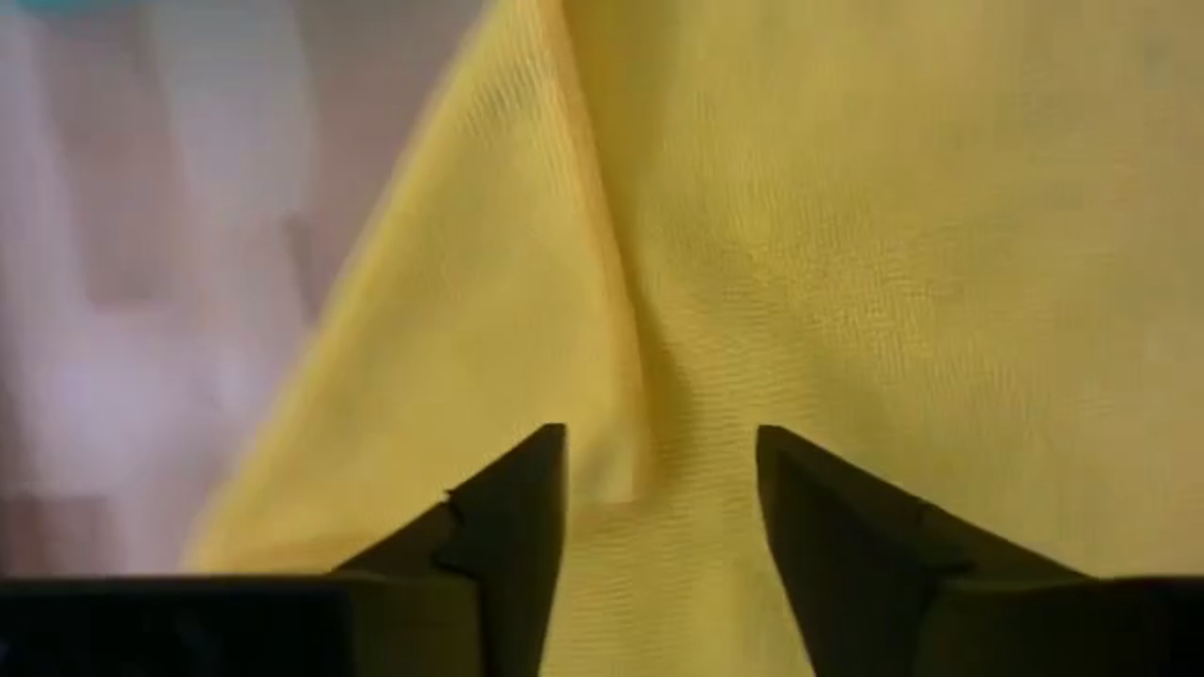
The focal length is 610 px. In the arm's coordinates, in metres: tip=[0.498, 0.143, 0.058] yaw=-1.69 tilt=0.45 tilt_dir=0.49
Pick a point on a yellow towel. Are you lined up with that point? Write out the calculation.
Yellow towel: pixel (813, 215)
Where the gripper would land: (686, 430)
Error right in the image ≈ 0.028 m
Error up in the image ≈ 0.048 m
Image right, in the arm's axes = (cos(yaw), sin(yaw)) = (cos(-1.69), sin(-1.69)) = (-0.119, -0.993)
Image up, in the arm's axes = (-sin(yaw), cos(yaw)) = (0.993, -0.119)
Move = error right × image right + error up × image up = 0.028 × (-0.119, -0.993) + 0.048 × (0.993, -0.119) = (0.044, -0.034) m
New position = tip + move = (0.498, 0.143) + (0.044, -0.034) = (0.542, 0.109) m
Length of the move = √(0.044² + (-0.034)²) = 0.056 m
Lined up (within 0.02 m)? 0.056 ≥ 0.02, so no
